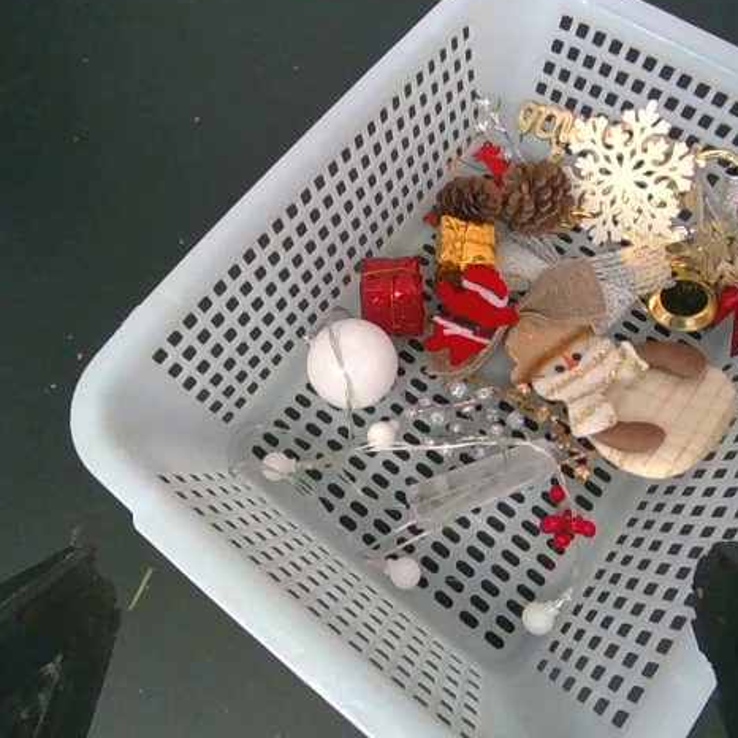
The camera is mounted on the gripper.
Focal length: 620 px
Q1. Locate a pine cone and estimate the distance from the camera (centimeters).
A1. column 536, row 195, 36 centimetres

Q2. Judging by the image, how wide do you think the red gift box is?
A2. roughly 3 centimetres

